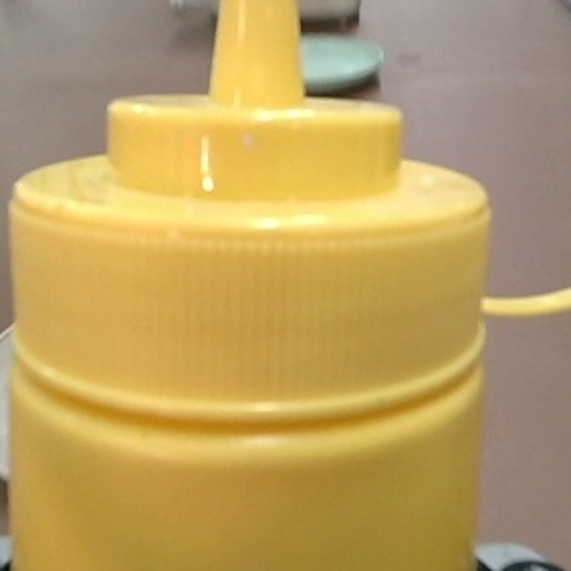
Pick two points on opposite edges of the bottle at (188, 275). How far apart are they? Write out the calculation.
Real size ~ 5.3 cm
Endpoints: (13, 275), (483, 275)
Size in the image = 483 - 13 = 470 px
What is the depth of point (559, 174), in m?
0.734
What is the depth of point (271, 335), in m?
0.077
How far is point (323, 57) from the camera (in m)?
1.031
